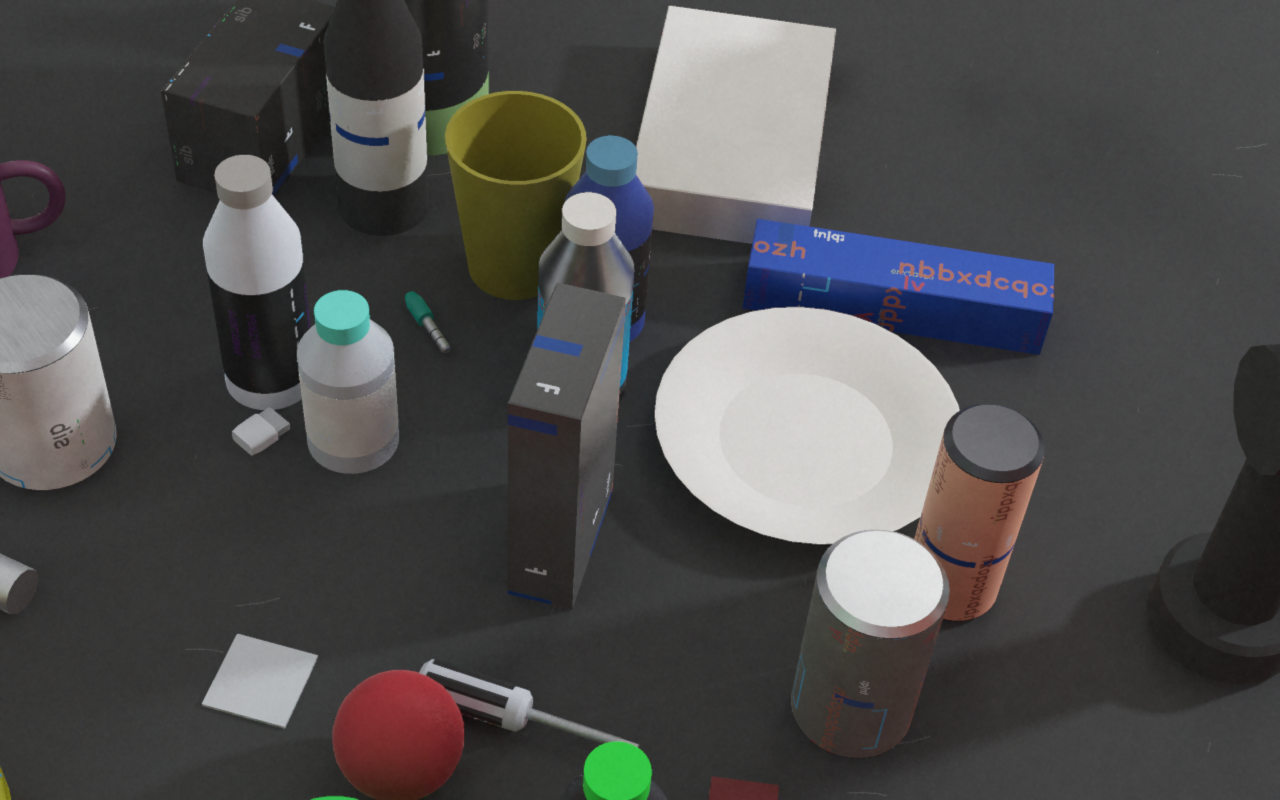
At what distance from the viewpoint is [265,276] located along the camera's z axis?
1066mm

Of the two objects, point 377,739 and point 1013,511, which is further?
point 1013,511

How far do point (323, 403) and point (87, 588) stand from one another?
0.543 feet

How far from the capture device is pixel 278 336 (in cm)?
110.5

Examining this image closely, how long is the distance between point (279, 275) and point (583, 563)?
236mm

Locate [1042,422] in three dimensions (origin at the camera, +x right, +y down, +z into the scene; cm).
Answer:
(24.9, 1.4, 117.6)

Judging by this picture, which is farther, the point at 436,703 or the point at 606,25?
the point at 606,25

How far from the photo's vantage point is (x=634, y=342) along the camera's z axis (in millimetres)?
1202

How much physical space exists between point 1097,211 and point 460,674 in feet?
1.893

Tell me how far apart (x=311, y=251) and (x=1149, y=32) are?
2.162ft

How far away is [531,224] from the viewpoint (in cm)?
116.1

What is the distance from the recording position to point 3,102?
1319 mm

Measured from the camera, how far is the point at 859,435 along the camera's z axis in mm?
1156

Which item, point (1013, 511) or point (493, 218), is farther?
point (493, 218)

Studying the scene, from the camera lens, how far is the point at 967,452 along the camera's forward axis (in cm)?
98.1

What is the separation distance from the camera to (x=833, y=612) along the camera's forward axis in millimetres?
930

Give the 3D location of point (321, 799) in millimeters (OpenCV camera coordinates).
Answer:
(-148, 186, 883)

